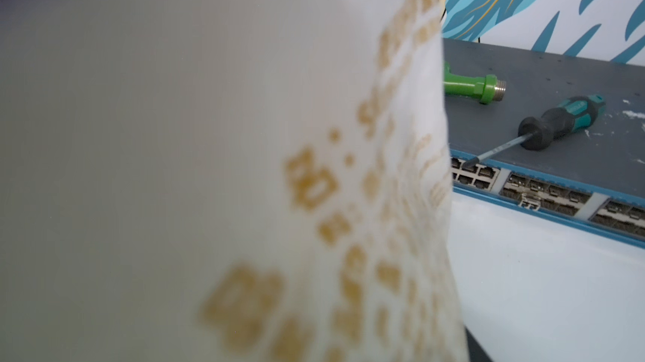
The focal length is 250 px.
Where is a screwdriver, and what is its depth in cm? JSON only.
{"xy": [577, 111], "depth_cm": 21.7}
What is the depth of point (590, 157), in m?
0.214
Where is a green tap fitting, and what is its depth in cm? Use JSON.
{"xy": [485, 88], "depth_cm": 26.1}
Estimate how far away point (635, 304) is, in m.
0.173
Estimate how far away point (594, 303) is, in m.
0.173
